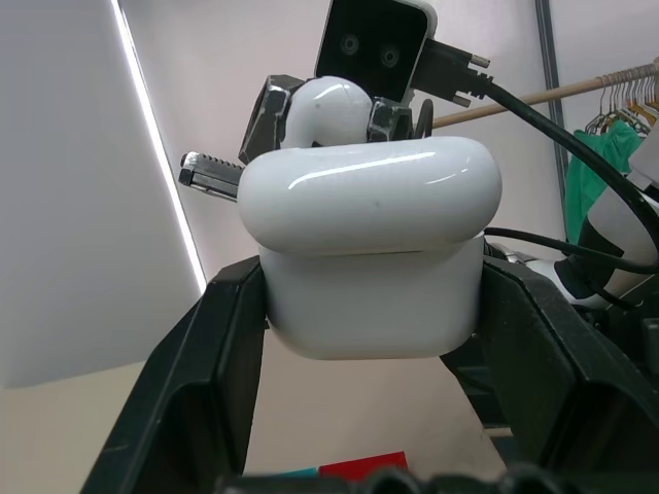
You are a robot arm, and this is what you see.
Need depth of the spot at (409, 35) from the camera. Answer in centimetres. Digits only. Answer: 16.6
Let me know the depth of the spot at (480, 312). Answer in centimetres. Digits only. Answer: 9.1
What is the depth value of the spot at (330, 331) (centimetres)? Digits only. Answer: 9.1
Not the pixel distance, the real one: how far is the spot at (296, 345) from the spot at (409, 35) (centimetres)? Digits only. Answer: 13.9
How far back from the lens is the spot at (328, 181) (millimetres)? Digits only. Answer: 74
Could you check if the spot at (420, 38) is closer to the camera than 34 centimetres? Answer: yes
